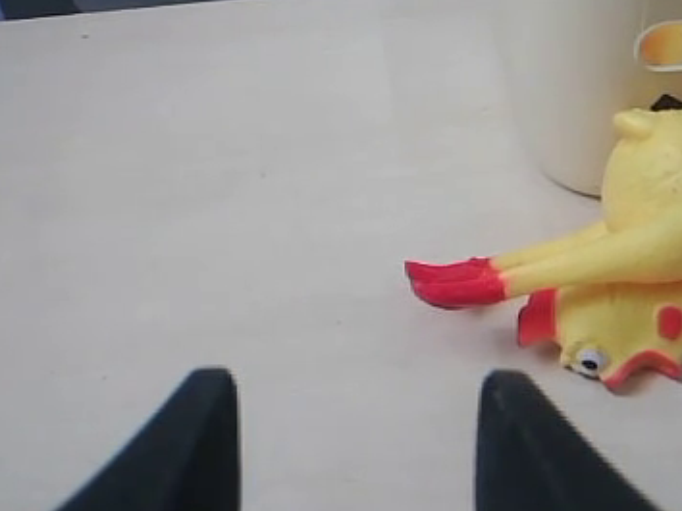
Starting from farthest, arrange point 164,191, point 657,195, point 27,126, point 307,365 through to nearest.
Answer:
point 27,126, point 164,191, point 307,365, point 657,195

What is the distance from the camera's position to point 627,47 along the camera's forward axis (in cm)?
43.9

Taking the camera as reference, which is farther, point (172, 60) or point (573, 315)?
point (172, 60)

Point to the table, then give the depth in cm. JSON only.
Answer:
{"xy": [26, 205], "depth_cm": 56.6}

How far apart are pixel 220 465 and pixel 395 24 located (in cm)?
60.0

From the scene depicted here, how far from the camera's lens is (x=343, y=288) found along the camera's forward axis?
0.498 meters

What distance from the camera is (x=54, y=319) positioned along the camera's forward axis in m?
0.500

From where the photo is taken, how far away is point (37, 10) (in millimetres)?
1052

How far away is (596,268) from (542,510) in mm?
345

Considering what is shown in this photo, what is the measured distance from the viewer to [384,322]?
0.479m

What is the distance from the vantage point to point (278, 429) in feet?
1.447

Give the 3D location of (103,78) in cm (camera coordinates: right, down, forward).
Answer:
(-16.6, -12.3, 65.5)

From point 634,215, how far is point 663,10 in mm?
93

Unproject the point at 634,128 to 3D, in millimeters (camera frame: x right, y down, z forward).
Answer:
(137, -59, 439)

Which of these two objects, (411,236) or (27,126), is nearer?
(411,236)

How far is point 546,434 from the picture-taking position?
10.0 centimetres

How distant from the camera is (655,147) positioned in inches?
16.92

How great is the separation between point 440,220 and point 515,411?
1.395 feet
